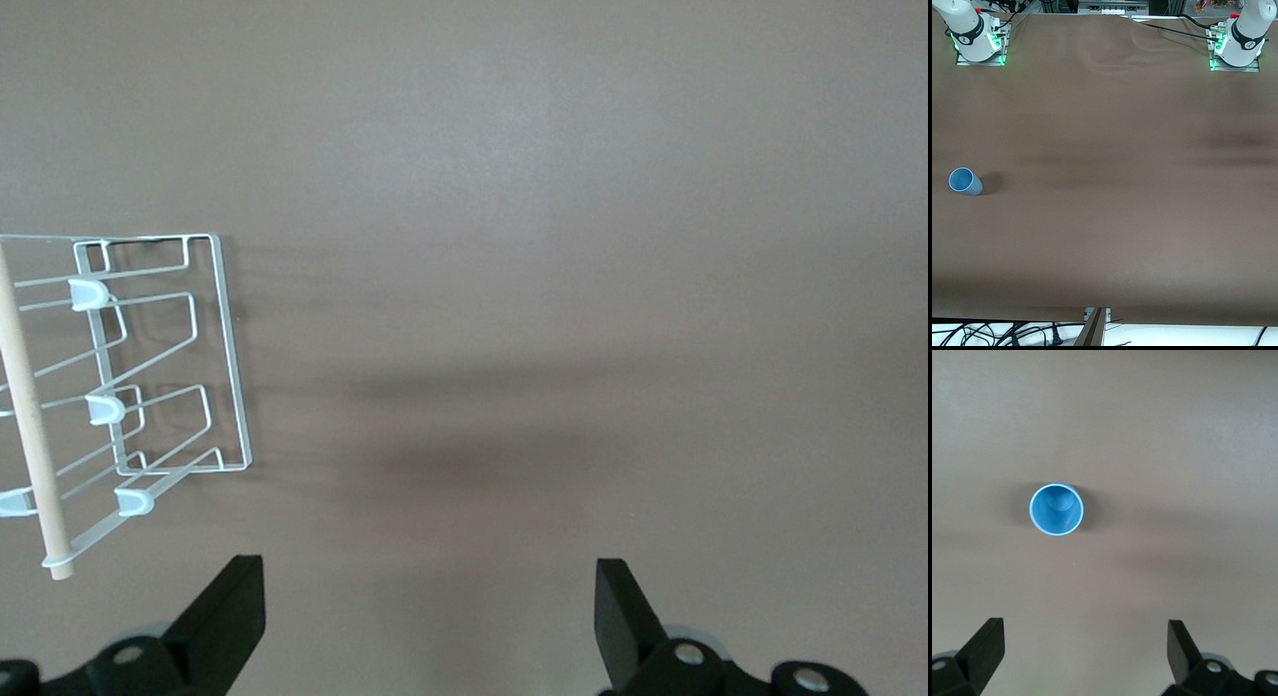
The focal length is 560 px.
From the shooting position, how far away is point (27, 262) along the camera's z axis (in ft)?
1.732

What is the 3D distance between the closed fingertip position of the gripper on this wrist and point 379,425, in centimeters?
39.1

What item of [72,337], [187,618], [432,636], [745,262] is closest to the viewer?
[187,618]

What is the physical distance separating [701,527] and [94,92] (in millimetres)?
697

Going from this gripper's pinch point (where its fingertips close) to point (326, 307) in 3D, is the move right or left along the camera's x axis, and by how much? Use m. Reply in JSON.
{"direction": "left", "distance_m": 0.122}

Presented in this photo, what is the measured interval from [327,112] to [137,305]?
25.9 cm

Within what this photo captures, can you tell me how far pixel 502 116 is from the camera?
0.485m

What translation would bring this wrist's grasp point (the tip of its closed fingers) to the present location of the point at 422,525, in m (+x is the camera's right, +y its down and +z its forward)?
(-0.036, 0.111, 0.403)

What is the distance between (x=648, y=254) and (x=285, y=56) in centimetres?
36.1

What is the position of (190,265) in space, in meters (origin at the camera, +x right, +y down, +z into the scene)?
(-0.260, -0.082, 0.522)

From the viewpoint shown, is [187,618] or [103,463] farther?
[103,463]

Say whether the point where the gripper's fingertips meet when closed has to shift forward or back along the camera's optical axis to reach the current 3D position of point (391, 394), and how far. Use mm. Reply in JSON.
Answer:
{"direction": "forward", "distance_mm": 376}

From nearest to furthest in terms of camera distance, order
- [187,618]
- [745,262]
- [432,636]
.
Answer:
[187,618] → [745,262] → [432,636]

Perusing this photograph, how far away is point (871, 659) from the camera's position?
22.66 inches

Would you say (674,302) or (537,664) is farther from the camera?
(537,664)

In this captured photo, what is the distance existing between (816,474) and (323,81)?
0.584 metres

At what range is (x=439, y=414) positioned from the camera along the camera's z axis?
54.3 centimetres

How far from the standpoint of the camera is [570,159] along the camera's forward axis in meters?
0.490

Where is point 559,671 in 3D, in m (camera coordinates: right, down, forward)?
(0.098, 0.339, 0.595)

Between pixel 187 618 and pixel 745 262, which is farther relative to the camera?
pixel 745 262

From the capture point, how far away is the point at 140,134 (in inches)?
19.72

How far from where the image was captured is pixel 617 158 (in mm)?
488

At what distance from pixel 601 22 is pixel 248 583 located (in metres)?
0.497

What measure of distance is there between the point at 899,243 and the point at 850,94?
137 millimetres

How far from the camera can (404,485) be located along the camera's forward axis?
55.9 centimetres

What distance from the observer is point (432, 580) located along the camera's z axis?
22.81 inches

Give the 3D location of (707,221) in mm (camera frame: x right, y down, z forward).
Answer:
(212, -117, 495)
